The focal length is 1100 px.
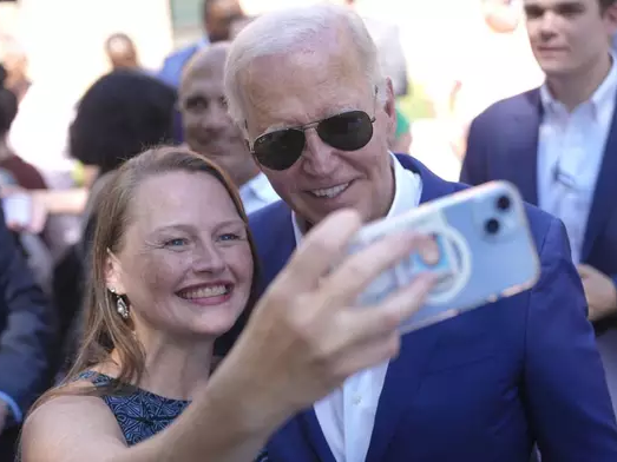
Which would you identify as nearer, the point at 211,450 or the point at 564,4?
the point at 211,450

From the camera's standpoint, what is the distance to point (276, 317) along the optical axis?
1117 mm

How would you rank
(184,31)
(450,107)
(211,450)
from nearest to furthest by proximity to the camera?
(211,450) → (450,107) → (184,31)

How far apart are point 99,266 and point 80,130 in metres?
1.75

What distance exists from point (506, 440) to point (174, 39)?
12527mm

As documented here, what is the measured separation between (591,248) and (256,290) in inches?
47.5

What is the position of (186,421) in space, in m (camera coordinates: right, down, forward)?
(-0.14, 0.22, 1.26)

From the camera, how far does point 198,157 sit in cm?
238

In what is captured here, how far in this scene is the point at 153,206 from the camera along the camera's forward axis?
7.51 ft

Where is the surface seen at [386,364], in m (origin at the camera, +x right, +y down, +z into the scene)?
(0.15, 0.25, 2.10)

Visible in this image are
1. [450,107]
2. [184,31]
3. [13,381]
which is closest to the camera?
[13,381]

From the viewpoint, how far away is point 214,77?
3933 millimetres

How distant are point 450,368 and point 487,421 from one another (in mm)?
121

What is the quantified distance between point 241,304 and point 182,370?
20 cm

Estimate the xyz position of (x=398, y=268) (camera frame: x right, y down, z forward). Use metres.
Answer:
(0.10, 0.04, 1.20)

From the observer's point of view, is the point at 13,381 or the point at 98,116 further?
the point at 98,116

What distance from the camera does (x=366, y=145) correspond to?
2.14 metres

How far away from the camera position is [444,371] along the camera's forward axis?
2.08 metres

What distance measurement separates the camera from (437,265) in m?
1.26

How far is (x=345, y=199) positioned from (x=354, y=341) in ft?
3.49

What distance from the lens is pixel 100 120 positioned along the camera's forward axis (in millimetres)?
4034

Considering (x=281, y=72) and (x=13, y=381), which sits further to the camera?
(x=13, y=381)

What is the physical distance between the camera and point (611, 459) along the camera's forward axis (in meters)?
2.10
